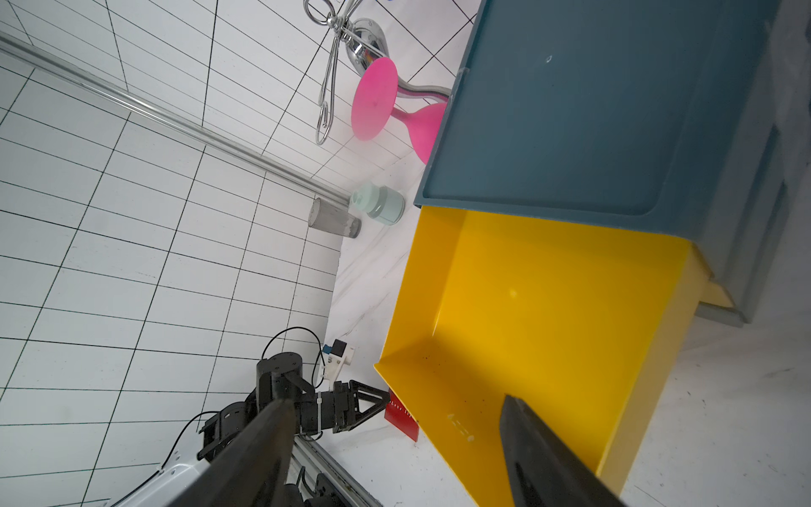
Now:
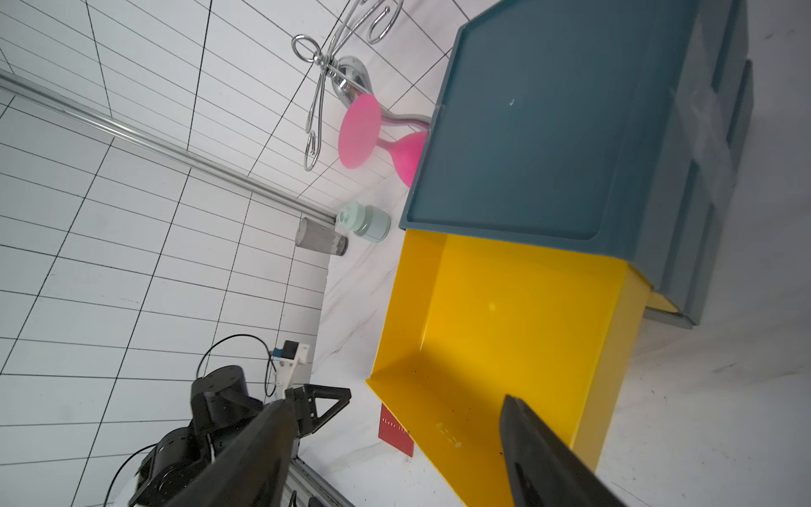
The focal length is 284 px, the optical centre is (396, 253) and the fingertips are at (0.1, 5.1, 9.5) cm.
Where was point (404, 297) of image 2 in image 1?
[416, 279]
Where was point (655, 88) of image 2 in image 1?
[741, 30]
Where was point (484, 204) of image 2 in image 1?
[511, 175]
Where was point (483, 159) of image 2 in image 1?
[512, 125]
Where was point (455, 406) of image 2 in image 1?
[468, 397]
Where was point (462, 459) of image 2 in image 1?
[473, 452]
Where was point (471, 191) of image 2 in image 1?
[497, 162]
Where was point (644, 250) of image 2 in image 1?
[712, 228]
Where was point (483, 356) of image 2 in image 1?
[501, 346]
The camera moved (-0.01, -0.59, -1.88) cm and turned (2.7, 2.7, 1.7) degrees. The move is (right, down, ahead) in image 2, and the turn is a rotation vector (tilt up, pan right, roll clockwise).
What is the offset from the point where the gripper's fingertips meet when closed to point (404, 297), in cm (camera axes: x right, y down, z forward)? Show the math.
Same point in image 1: (416, 279)
Lens distortion: small
With the camera's turn undone = (416, 279) rotated by (-2.7, -2.7, -1.7) degrees = (404, 292)
Parallax in y = 292 − 297 = -5 px, too small to triangulate
Depth ≈ 30.1 cm
Right of the camera ≈ 0.8 cm
Down from the camera ≈ 4.4 cm
Offset = (right, down, depth) − fingertips = (0.8, 4.4, 30.1) − (0.1, 5.1, 9.5) = (0.7, -0.7, 20.6) cm
Between the fingers? no
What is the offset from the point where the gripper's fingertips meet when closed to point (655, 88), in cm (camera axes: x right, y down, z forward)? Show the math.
Same point in image 1: (741, 30)
Lens distortion: small
With the camera's turn undone = (741, 30) rotated by (-2.7, -2.7, -1.7) degrees = (693, 53)
Parallax in x = 693 − 655 = 38 px
Pixels from centre = 693 − 396 = 297 px
Depth = (focal length × move right − pixels from centre × move ahead) ÷ parallax = (284 × (-0.01) − 297 × (-1.88)) ÷ 38 = (-2.84 − (-558.36)) ÷ 38 = 555.52 ÷ 38 = 14.6 cm
Right of the camera ≈ 13.4 cm
Down from the camera ≈ -7.9 cm
Offset = (right, down, depth) − fingertips = (13.4, -7.9, 14.6) − (0.1, 5.1, 9.5) = (13.3, -13.0, 5.1) cm
Between the fingers? no
